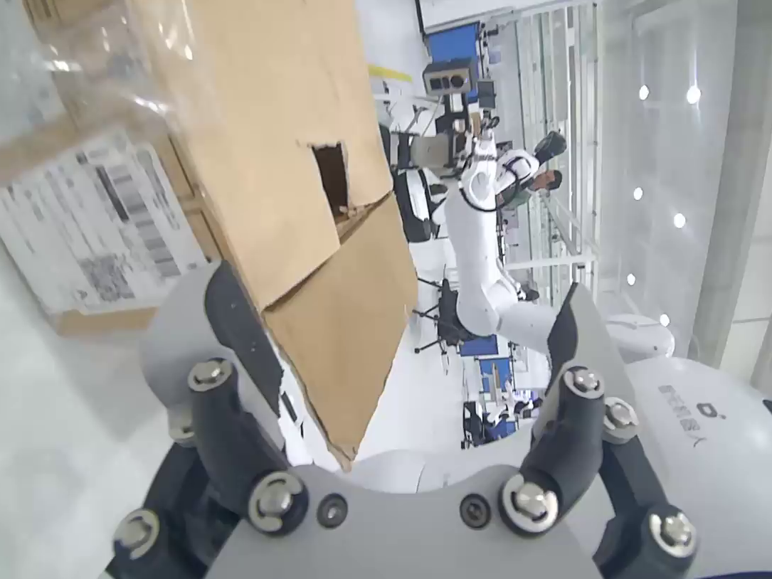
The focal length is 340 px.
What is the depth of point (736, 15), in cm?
490.3
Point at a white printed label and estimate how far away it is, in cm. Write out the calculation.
Pixel: (92, 225)
Opposite edges: (58, 158), (136, 307)
Size in pixels = √((136 − 58)² + (307 − 158)²) = 168 px
True size ≈ 7.8 cm
Depth = focal length × true size ÷ size in pixels = 340 × 7.8 ÷ 168 = 15.8 cm
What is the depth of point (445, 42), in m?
5.94
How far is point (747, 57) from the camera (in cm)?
496.4
